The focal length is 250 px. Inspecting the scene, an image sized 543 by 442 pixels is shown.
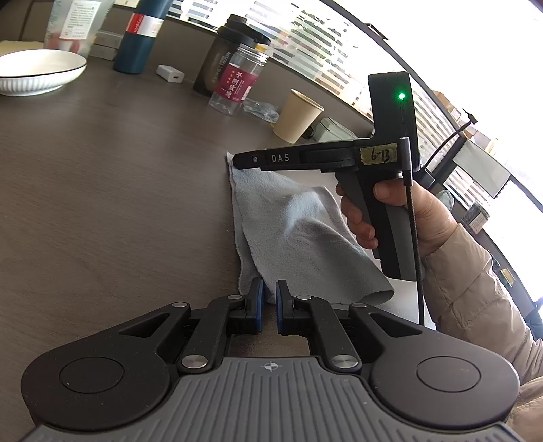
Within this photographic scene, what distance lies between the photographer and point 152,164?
0.707ft

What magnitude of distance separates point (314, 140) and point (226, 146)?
371mm

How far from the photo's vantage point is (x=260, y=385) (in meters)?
0.051

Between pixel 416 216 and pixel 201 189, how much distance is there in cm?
19.9

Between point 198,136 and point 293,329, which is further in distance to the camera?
point 198,136

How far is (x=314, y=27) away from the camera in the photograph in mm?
470

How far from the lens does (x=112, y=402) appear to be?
39mm

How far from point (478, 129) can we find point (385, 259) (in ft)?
16.790

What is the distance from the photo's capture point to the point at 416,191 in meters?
0.186

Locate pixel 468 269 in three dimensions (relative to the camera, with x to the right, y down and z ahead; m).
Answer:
(0.203, 0.043, 0.200)

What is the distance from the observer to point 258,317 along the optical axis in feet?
0.314

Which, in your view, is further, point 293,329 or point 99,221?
point 99,221

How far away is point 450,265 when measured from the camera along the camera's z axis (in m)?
0.210

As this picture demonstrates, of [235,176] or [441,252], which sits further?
[235,176]

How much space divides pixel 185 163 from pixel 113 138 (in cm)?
8.5

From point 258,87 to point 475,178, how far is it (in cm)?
80.0

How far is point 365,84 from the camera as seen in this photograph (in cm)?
58.7

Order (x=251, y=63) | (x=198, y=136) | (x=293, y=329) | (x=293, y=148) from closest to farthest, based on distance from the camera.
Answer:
(x=293, y=329)
(x=293, y=148)
(x=198, y=136)
(x=251, y=63)

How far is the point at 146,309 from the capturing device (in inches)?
4.80

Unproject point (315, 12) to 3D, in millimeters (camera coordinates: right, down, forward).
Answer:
(106, -514, 441)

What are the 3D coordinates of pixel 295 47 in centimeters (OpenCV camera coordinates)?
(5.9, -43.7, 50.3)

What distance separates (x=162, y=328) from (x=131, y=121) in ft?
0.892

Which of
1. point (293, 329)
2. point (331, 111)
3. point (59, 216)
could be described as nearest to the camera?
point (293, 329)
